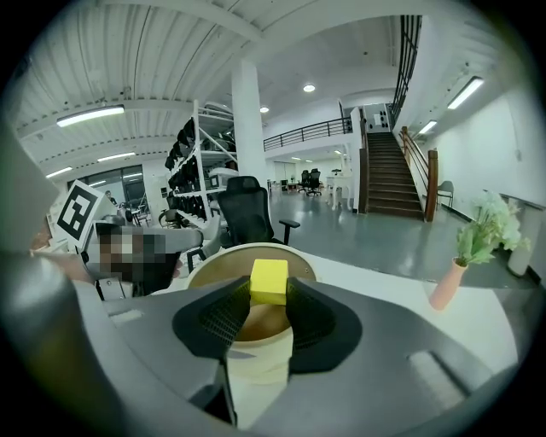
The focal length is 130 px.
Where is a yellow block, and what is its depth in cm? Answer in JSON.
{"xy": [270, 282], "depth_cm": 9.1}
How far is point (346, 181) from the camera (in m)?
2.444
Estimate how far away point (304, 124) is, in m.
5.278
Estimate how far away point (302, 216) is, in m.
2.637
